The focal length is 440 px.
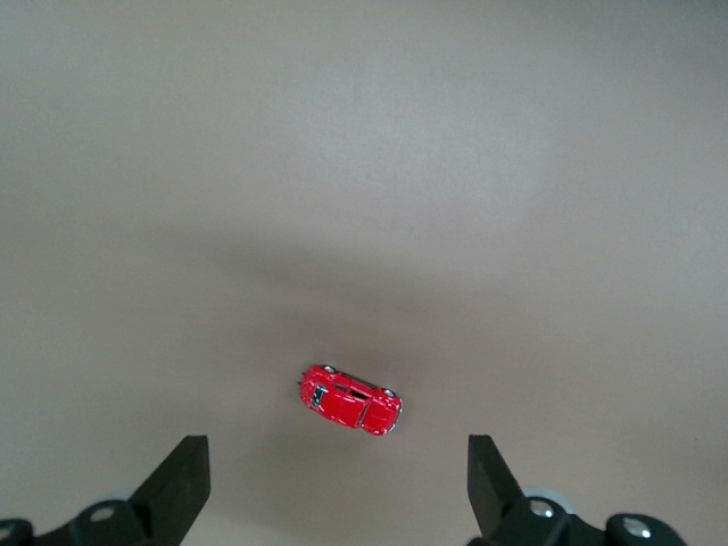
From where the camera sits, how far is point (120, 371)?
441mm

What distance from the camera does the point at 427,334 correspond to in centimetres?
43.5

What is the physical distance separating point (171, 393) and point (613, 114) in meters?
0.492

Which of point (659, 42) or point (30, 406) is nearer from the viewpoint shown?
point (659, 42)

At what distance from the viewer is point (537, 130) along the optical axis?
386 mm

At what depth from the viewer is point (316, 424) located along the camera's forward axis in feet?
1.483

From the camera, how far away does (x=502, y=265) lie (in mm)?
416

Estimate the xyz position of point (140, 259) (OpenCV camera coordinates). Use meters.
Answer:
(-0.215, -0.017, 0.415)

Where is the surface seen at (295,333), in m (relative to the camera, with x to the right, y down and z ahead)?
(-0.071, 0.055, 0.434)

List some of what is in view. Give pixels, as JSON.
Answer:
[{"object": "toy", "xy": [350, 400]}]

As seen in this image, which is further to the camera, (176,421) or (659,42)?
(176,421)

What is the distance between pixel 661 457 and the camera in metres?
0.452

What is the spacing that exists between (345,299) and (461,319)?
114 millimetres

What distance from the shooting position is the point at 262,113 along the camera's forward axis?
0.387 metres

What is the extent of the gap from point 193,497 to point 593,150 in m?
0.401

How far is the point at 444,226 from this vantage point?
40.9 cm

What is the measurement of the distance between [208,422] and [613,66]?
0.504 m
